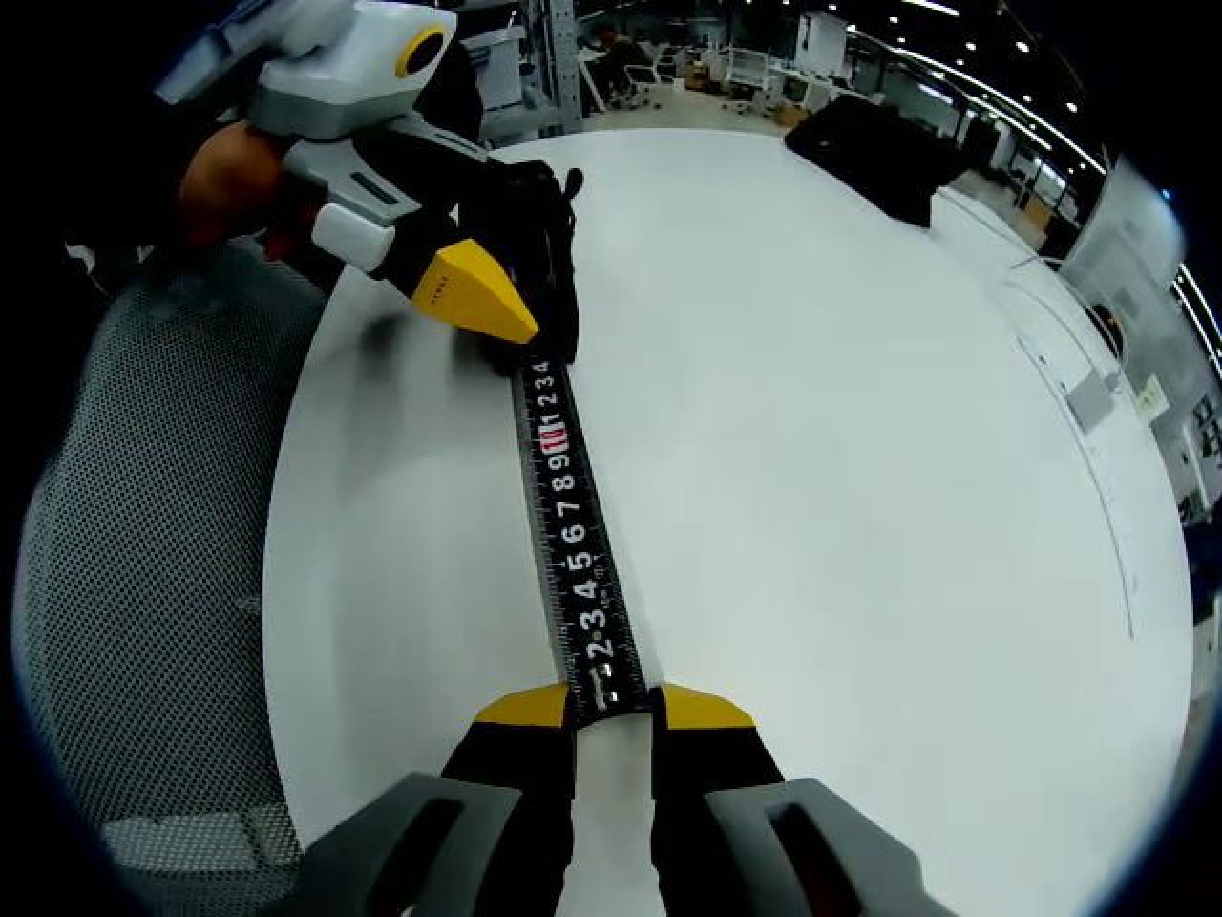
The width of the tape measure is 2.2 centimetres.
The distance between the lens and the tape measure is 11.2 centimetres.
